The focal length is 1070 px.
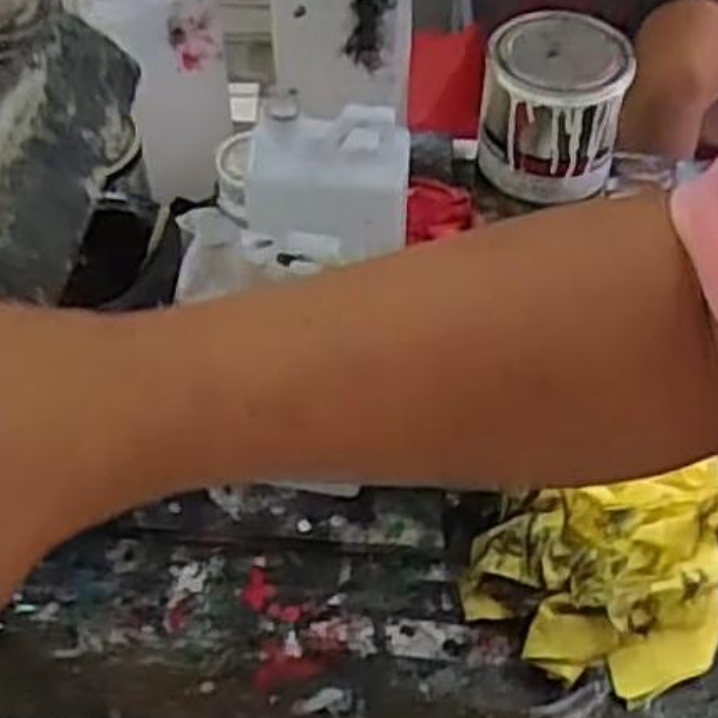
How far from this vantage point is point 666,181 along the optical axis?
0.945 metres

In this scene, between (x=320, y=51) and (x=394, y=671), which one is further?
(x=320, y=51)

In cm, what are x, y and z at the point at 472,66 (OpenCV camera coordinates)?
(21.2, -54.5, 196.6)

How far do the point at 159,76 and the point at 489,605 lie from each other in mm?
445

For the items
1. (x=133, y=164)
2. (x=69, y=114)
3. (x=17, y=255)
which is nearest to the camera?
(x=17, y=255)

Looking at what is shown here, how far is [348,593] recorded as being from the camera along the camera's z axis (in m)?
0.678

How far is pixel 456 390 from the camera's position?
0.308 meters

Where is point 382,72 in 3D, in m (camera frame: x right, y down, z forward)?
(0.018, -0.215, 0.795)

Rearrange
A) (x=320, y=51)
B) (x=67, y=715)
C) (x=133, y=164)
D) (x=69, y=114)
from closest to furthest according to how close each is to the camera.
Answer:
(x=69, y=114)
(x=67, y=715)
(x=133, y=164)
(x=320, y=51)

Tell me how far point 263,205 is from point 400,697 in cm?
30.0

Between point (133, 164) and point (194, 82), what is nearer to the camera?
point (133, 164)

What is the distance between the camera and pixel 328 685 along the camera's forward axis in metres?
0.643

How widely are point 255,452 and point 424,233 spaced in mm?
515

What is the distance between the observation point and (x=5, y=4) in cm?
75.1

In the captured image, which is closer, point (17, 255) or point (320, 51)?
point (17, 255)

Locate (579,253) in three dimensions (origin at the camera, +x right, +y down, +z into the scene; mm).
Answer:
(70, -33, 334)

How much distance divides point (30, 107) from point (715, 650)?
507 mm

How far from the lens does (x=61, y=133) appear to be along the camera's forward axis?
362 millimetres

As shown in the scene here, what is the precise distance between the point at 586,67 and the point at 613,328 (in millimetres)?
509

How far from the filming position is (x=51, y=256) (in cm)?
33.0

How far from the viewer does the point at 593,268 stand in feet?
1.082

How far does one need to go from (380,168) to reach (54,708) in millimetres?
366

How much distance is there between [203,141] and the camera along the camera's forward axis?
0.845 meters
